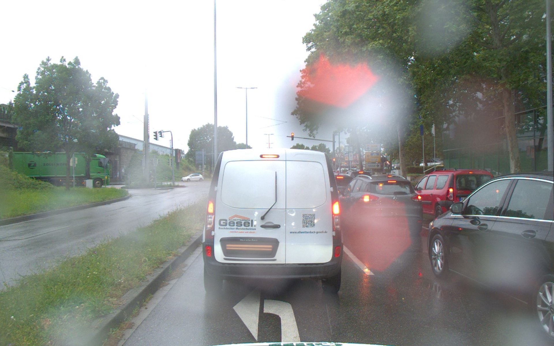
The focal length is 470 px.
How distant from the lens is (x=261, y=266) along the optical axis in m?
5.37

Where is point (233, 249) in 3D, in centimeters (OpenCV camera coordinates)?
(-56, 88, 541)

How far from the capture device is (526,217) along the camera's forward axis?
16.1 feet

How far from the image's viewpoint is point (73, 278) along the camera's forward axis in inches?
218

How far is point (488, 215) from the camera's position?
5623 millimetres

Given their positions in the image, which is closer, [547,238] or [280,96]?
[547,238]

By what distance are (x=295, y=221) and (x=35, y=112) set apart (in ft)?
99.7

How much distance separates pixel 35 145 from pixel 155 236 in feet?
83.8

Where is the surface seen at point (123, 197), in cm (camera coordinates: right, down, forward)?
(-1049, 176, 3098)

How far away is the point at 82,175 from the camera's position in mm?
51681

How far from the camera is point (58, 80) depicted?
3032cm

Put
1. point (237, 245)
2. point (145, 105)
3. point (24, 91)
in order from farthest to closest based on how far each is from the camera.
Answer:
1. point (145, 105)
2. point (24, 91)
3. point (237, 245)

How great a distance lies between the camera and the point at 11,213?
18.0m

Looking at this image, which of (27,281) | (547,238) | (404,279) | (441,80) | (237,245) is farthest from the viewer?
(441,80)

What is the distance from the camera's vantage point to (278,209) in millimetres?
5463

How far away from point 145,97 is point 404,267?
46098 mm

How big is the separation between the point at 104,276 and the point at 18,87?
99.7 feet

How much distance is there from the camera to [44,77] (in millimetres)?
30515

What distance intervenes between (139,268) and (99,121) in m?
26.7

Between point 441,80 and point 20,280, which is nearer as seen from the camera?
point 20,280

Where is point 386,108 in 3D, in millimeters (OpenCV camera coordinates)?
(7551, -4221, 33435)

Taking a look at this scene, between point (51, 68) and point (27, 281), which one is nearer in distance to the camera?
point (27, 281)

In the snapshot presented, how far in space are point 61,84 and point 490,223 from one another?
30295mm
